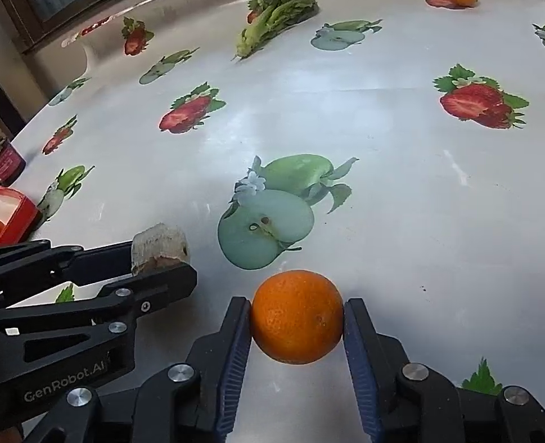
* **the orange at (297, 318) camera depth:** 11.2 centimeters
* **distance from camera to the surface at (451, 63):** 25.8 centimeters
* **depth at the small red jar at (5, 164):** 39.9 centimeters
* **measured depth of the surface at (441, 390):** 6.9 centimeters
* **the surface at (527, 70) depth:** 22.6 centimeters
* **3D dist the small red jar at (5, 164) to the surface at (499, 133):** 59.3 centimeters
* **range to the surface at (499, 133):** 19.3 centimeters
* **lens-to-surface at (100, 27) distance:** 54.1 centimeters
